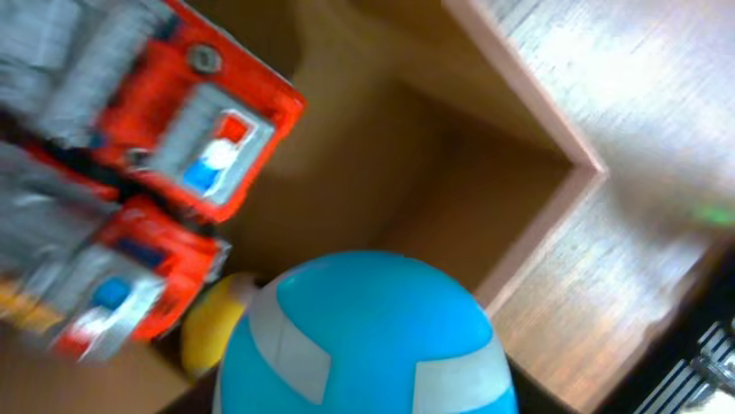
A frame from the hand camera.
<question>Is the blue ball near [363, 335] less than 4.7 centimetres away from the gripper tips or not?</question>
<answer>Yes</answer>
